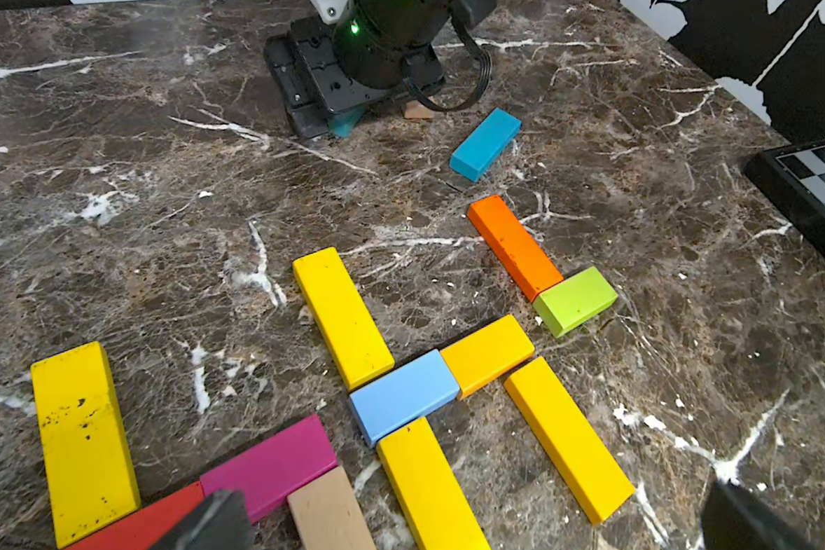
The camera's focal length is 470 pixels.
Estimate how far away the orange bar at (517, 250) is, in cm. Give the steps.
True span ≈ 8.7 cm
Edge pixels: (481, 200), (546, 289)
Apparent span = √((546 - 481)² + (289 - 200)²) = 110 px
Distance = focal length · true span / apparent span = 470 · 8.7 / 110 = 37.2 cm
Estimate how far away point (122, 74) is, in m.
0.397
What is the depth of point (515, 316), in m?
0.347
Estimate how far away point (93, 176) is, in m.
0.332
